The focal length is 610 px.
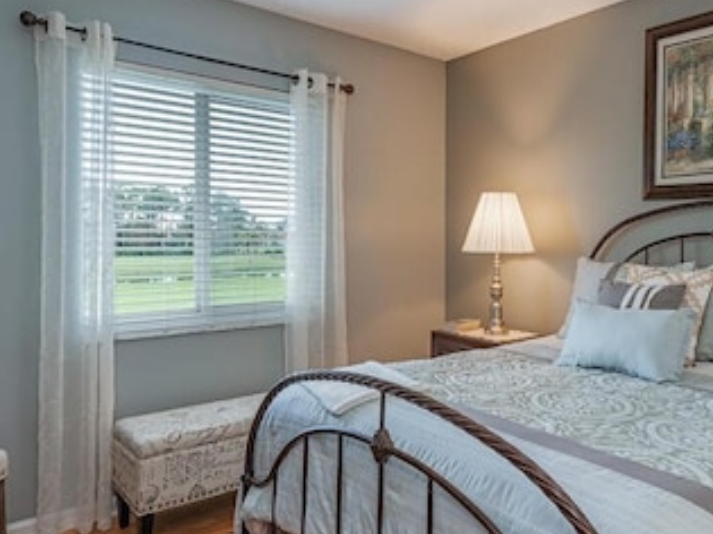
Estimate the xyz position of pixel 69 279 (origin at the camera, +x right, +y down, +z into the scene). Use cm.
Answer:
(-128, 5, 287)

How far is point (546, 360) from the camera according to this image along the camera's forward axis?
2.55 m

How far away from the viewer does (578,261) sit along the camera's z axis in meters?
3.40

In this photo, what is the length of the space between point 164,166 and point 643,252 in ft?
8.34

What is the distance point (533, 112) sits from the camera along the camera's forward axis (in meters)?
3.75

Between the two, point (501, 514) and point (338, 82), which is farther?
point (338, 82)

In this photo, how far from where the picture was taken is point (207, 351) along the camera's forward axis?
3367mm

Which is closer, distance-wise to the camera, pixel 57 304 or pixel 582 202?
pixel 57 304

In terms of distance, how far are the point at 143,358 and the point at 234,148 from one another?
120 cm

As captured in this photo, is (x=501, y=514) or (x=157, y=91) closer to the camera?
(x=501, y=514)

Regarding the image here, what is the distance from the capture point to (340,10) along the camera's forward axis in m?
3.43

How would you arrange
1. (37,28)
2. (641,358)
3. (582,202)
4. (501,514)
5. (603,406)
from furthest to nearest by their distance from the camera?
(582,202) > (37,28) > (641,358) > (603,406) > (501,514)

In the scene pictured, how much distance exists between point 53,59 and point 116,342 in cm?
133

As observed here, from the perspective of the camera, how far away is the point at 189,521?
3.06 meters

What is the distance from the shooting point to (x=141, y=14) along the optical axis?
3.07 metres

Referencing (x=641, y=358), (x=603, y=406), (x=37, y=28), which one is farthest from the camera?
(x=37, y=28)

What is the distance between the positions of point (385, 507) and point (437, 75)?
3.40 meters

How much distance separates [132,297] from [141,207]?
0.45 meters

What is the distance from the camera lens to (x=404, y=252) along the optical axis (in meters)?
4.18

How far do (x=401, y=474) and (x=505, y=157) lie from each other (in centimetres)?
283

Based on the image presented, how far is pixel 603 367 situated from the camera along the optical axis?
2.31 m

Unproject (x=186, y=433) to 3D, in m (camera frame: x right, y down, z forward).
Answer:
(-0.74, 0.73, 2.80)

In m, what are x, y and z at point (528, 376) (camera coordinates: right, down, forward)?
(0.64, 0.40, 2.25)
